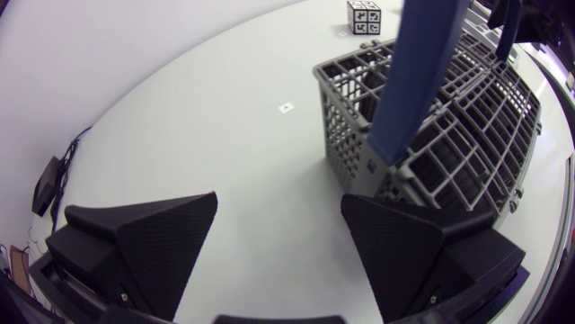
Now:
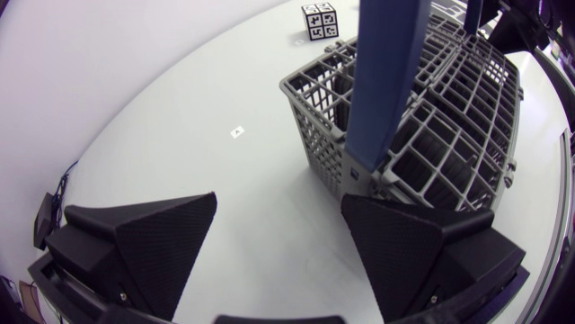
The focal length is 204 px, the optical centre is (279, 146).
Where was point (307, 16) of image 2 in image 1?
[354, 11]
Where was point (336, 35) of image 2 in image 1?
[377, 33]
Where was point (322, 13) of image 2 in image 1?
[369, 10]
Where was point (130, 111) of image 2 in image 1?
[156, 80]
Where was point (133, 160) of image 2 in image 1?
[159, 129]
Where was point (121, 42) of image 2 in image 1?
[155, 10]
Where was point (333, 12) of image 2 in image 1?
[379, 11]
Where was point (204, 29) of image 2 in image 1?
[242, 9]
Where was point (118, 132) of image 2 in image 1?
[140, 101]
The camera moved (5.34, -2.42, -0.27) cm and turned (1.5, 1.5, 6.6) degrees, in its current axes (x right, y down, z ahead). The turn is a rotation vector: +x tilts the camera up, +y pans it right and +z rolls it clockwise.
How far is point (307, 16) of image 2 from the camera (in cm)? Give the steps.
Match in image 1: (354, 11)
Lens distortion: too large to triangulate
Estimated depth: about 32.1 cm
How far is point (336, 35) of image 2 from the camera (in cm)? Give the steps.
Match in image 1: (377, 33)
Lens distortion: too large to triangulate
Estimated depth: about 35.4 cm
